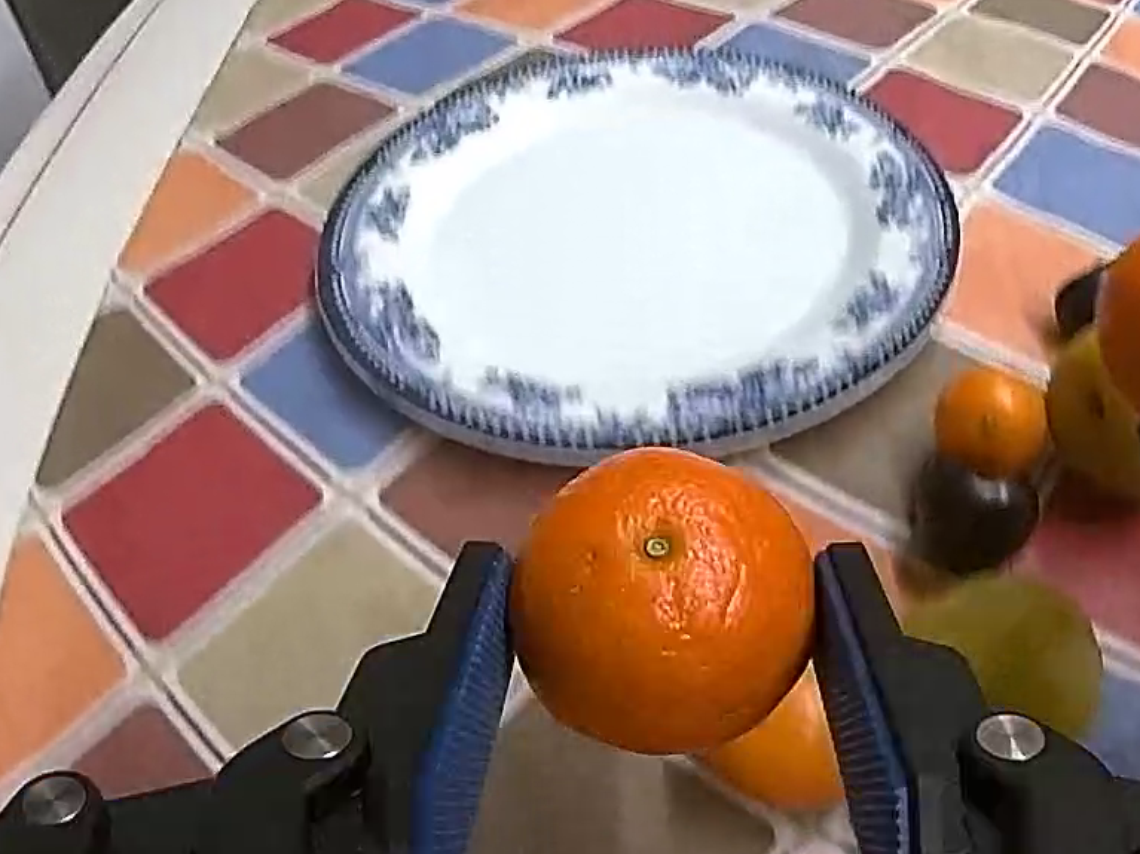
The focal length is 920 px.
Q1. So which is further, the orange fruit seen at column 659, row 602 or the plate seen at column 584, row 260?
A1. plate

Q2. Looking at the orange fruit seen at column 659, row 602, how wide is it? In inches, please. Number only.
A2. 1.4

